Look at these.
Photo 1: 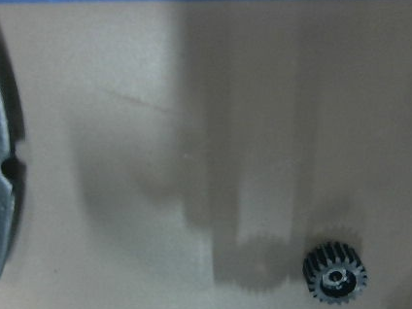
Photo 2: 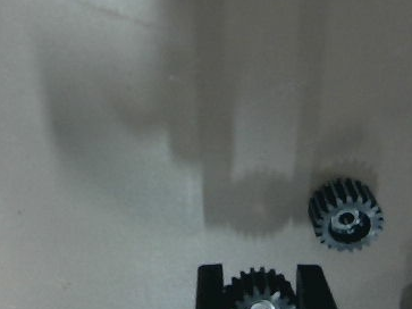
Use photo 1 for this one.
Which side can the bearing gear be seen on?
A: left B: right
B
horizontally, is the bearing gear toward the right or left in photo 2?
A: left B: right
B
